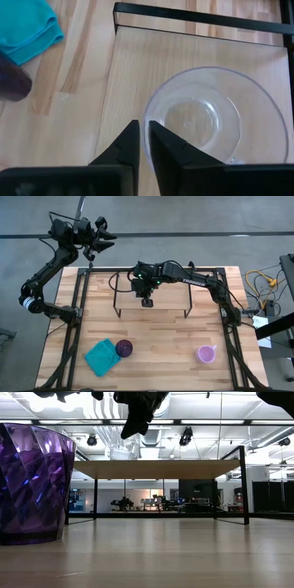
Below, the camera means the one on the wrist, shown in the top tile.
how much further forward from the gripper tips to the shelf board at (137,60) 10.6 centimeters
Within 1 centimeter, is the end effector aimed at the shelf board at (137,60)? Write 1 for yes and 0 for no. 0
